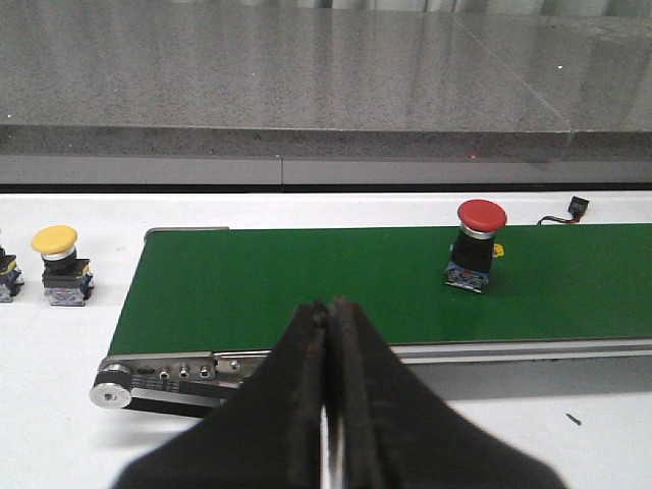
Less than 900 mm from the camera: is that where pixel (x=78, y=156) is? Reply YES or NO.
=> YES
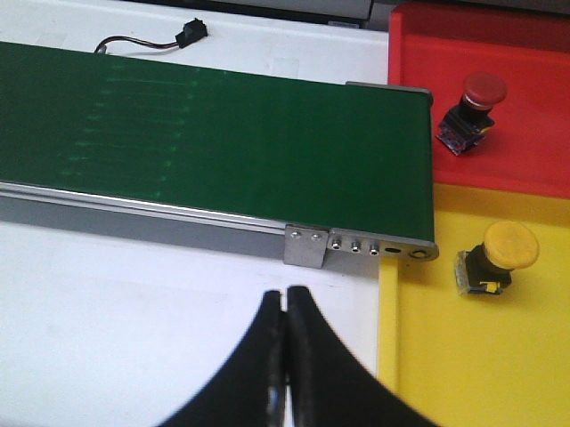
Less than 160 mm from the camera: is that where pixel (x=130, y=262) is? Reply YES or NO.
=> NO
